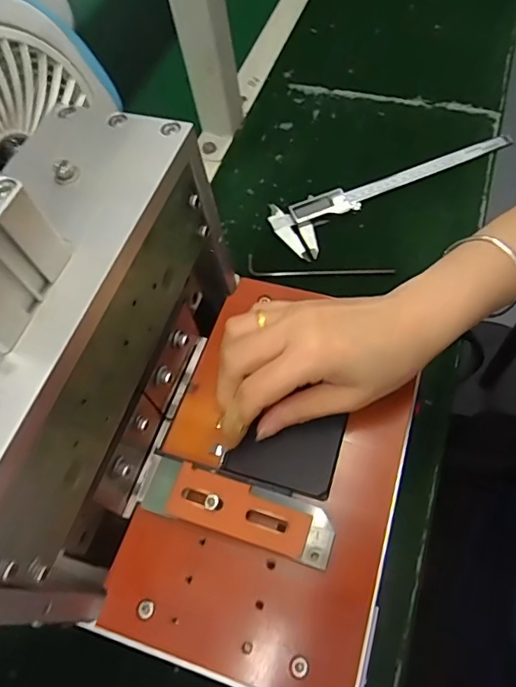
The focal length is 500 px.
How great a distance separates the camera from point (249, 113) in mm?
609

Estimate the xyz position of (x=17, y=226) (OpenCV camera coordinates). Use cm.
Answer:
(-8.6, -4.3, 18.7)

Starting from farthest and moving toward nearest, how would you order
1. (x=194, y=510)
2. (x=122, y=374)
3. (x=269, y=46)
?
1. (x=269, y=46)
2. (x=194, y=510)
3. (x=122, y=374)

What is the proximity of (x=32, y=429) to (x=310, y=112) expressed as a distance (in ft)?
1.768

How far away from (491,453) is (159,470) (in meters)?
0.382

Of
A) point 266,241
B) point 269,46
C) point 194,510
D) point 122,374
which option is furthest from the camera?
point 269,46

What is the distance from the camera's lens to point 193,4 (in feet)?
1.551

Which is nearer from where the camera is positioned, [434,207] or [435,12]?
[434,207]

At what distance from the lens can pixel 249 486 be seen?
0.283 m

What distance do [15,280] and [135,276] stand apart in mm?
63

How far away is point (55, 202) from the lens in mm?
234

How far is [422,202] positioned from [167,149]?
1.190 feet

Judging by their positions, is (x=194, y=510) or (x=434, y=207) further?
(x=434, y=207)

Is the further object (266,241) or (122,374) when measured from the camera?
(266,241)

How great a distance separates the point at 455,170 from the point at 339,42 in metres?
0.303

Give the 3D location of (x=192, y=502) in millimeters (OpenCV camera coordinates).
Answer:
(-34, 87, 284)

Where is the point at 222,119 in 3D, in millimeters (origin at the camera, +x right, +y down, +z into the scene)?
(-37, -261, 574)

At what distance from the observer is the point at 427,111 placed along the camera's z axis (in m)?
0.583

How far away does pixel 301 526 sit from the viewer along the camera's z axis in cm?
27.3

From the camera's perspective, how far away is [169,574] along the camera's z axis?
282 mm

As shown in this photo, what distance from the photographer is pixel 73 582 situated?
27.2cm

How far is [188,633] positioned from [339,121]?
55.3 centimetres

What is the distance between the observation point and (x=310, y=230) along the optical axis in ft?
1.679
